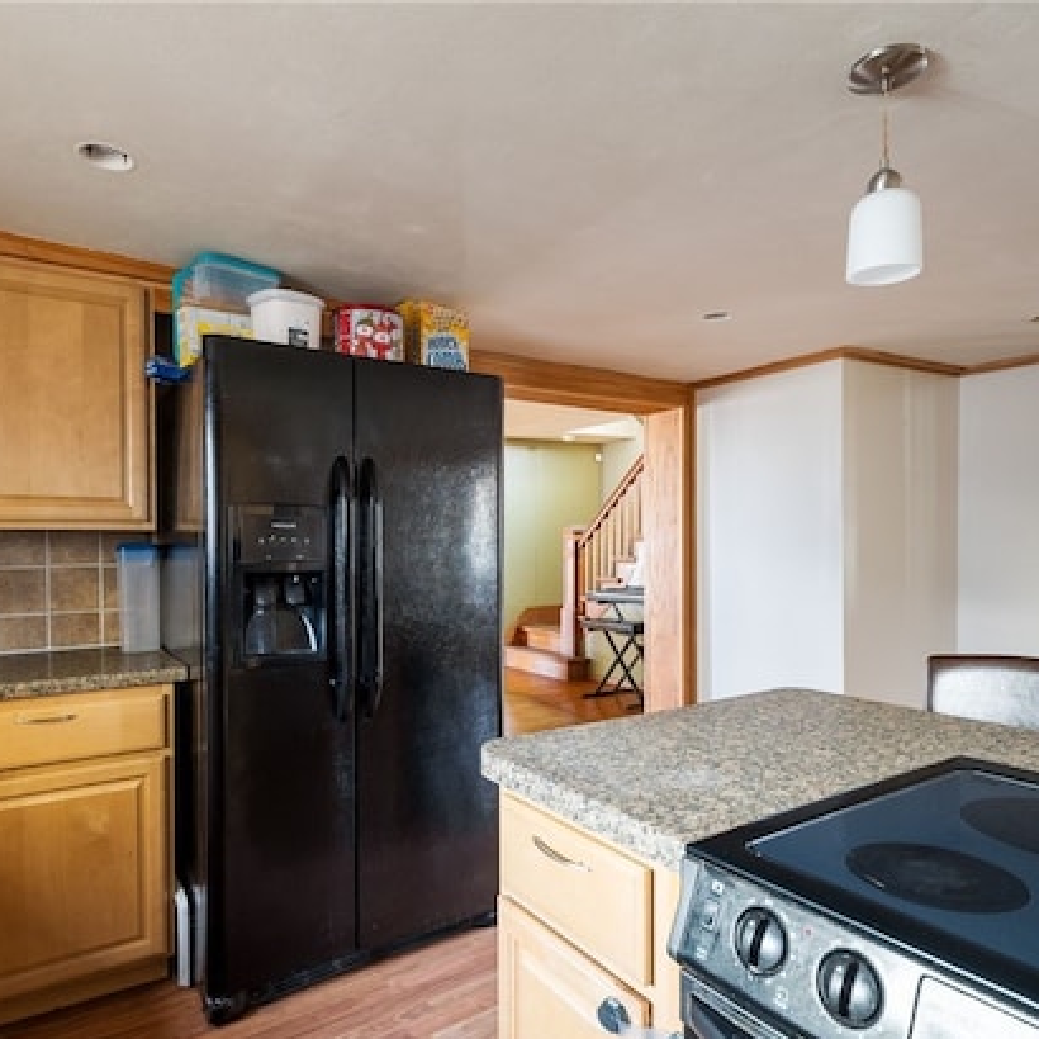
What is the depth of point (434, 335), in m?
2.457
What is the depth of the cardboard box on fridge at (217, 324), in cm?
217.8
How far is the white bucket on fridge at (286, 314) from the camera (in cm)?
215.6
